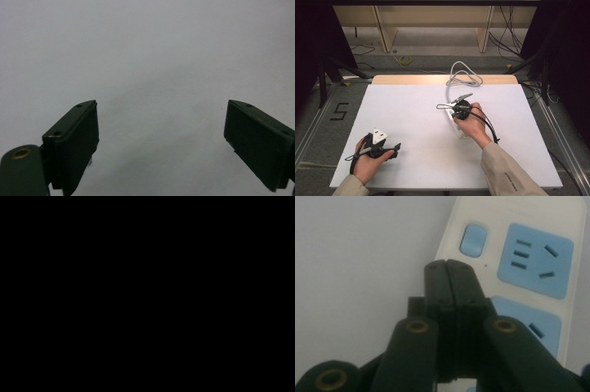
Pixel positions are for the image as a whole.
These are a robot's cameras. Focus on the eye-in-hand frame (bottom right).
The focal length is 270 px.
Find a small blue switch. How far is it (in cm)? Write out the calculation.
Location: (472, 241)
Edge pixels: (462, 236), (483, 243)
Span in the image = sqrt((483 - 462)^2 + (243 - 236)^2) = 22 px
Real span ≈ 1.1 cm
Distance from the camera = focal length * real span / span in the image = 270 * 1.1 / 22 = 13.5 cm
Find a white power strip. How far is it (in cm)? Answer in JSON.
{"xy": [515, 261], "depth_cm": 13.6}
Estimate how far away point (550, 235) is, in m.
0.142
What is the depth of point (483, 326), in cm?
7.1
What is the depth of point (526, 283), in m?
0.132
